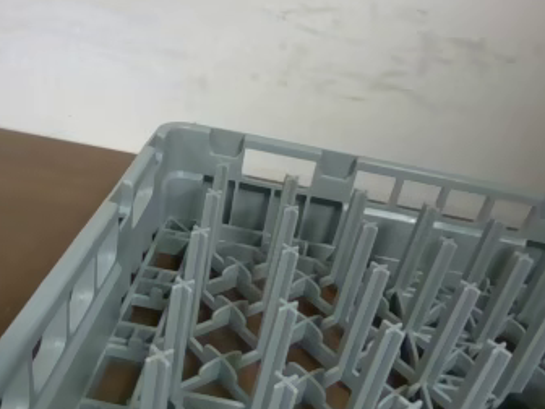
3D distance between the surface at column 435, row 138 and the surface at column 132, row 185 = 39.4 centimetres
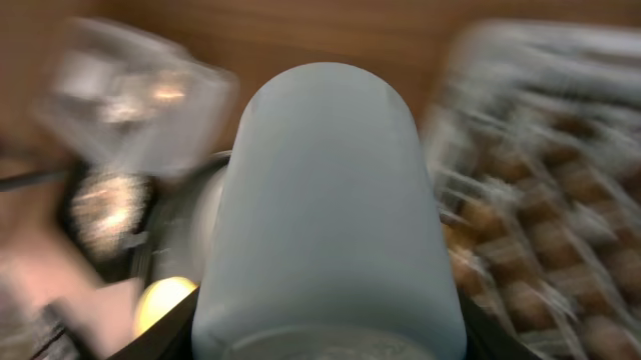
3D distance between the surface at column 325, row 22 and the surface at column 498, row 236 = 33.8 centimetres
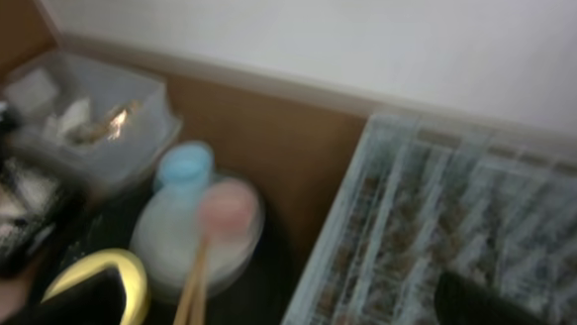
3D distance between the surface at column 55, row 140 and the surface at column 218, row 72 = 37.1 centimetres
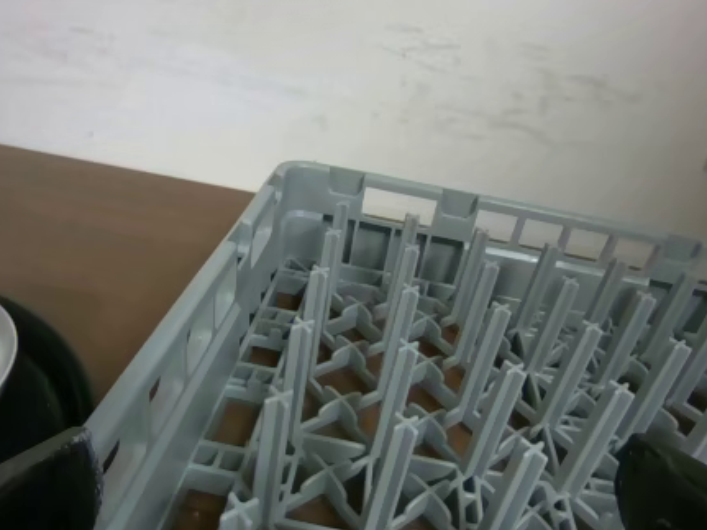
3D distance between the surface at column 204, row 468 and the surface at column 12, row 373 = 14.1 centimetres
